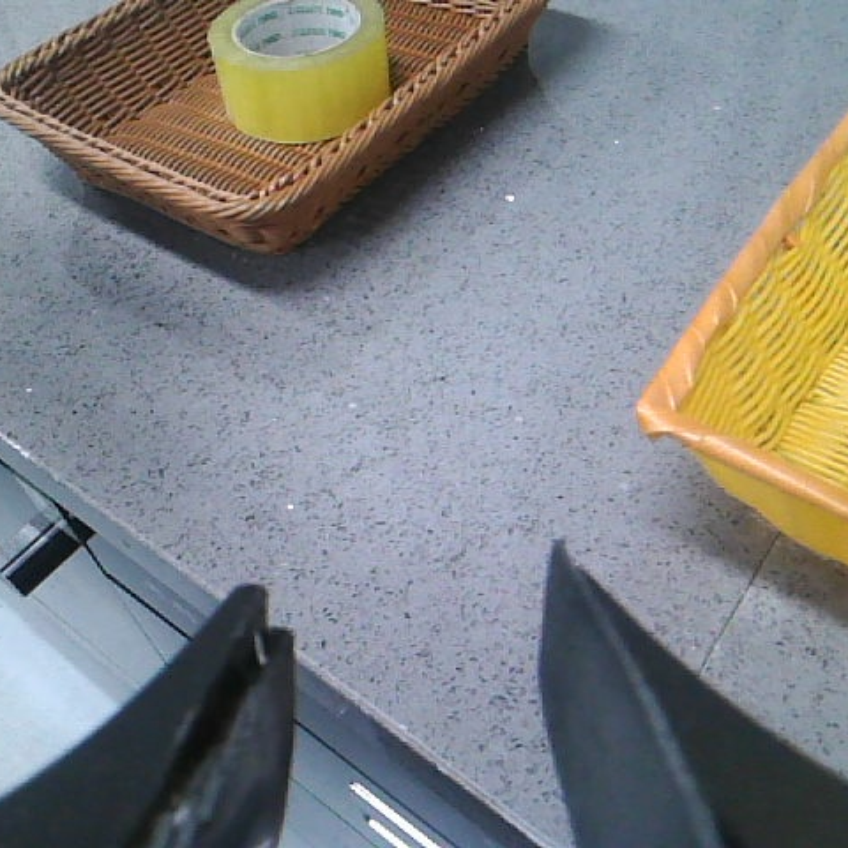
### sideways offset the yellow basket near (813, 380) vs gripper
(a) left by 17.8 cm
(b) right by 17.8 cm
(b) right by 17.8 cm

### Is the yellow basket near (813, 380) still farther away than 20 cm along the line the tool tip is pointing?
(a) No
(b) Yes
(b) Yes

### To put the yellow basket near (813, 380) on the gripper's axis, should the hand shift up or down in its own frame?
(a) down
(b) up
(a) down

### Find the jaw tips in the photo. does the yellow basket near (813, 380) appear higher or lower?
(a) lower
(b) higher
(b) higher

